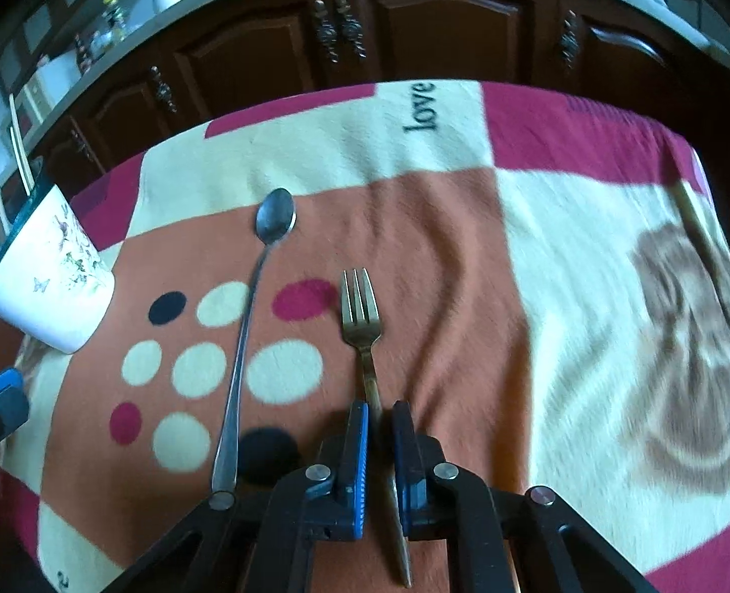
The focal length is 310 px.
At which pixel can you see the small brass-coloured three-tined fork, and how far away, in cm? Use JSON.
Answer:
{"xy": [360, 311], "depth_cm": 15.1}

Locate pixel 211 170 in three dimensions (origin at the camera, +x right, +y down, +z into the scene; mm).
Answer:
(-135, -115, 237)

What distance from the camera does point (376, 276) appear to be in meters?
0.166

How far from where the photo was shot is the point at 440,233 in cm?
17.4

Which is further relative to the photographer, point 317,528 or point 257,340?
point 257,340

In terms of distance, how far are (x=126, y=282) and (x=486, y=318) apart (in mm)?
274

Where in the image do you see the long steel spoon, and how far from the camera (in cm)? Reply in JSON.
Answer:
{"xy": [242, 342], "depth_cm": 15.5}

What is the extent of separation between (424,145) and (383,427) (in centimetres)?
18.5

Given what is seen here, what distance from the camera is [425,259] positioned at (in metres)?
0.167

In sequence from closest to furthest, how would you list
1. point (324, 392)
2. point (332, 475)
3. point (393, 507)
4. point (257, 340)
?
point (332, 475), point (393, 507), point (324, 392), point (257, 340)

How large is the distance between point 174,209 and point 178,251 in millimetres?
60

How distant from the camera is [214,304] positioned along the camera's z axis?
0.175 metres

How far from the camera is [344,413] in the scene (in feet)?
0.411

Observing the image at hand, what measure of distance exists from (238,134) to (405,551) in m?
0.311

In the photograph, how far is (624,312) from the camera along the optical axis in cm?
12.7

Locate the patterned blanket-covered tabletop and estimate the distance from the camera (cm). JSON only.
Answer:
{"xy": [563, 256], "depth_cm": 15.4}

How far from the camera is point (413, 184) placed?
194 millimetres

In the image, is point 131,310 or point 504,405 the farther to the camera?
point 131,310

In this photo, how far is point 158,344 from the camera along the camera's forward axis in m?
0.165

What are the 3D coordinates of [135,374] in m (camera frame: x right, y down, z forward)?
(-0.147, 0.044, 0.155)
